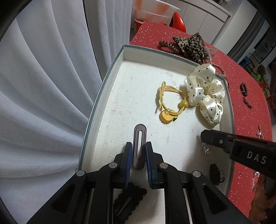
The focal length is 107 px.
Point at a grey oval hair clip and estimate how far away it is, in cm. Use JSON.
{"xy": [139, 137], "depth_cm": 13.1}
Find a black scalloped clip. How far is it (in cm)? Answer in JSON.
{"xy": [129, 198], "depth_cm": 10.4}
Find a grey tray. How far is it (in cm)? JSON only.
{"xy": [103, 83], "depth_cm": 12.2}
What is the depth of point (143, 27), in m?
0.24
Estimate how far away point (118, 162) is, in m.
0.09
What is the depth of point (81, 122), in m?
0.38
